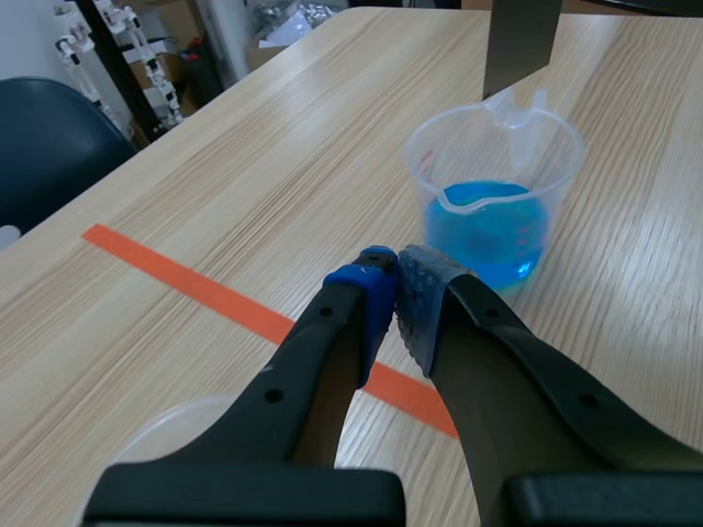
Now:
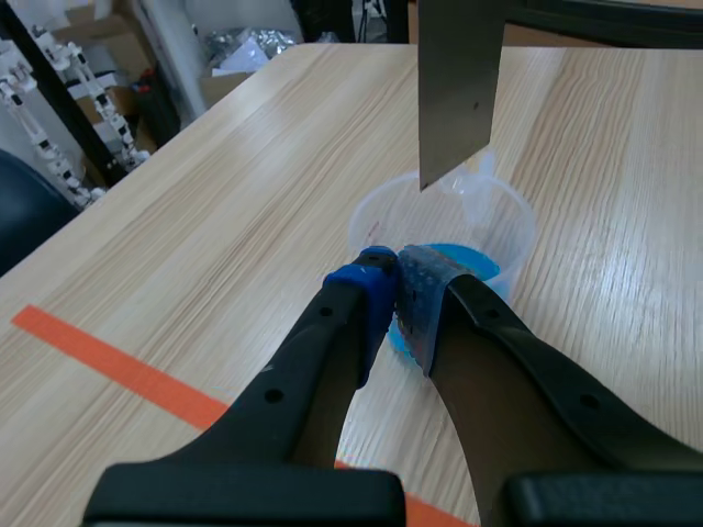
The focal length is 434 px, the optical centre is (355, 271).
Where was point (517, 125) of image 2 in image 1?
[568, 86]
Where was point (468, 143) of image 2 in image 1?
[528, 59]
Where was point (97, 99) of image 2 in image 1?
[148, 64]
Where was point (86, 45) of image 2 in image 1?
[140, 11]
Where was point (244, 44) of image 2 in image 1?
[291, 17]
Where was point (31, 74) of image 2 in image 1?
[89, 35]
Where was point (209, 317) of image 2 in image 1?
[262, 241]
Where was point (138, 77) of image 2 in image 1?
[187, 46]
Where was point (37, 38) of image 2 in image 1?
[97, 1]
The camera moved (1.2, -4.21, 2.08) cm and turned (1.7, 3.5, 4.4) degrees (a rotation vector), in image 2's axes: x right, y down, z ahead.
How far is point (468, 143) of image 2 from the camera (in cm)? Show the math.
In image 1: (528, 59)
Lens distortion: small
With the camera's turn undone = (528, 59) rotated by (-1.7, -3.5, -4.4) degrees = (480, 68)
Disparity in y = 68 - 143 = -75 px
Pixels from centre = 68 - 271 = -203 px
Depth = (focal length * move down - pixels from centre * move ahead) / disparity = (434 * (-4.21) - (-203) * 2.08) / (-75) = (-1827.14 - (-422.24)) / (-75) = -1404.9 / (-75) = 18.7 cm
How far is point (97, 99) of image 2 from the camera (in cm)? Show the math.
In image 1: (148, 64)
Lens distortion: small
With the camera's turn undone = (148, 64) rotated by (-1.7, -3.5, -4.4) degrees = (102, 91)
Disparity in y = 91 - 99 = -8 px, too small to triangulate
Estimated depth ~ 177.3 cm
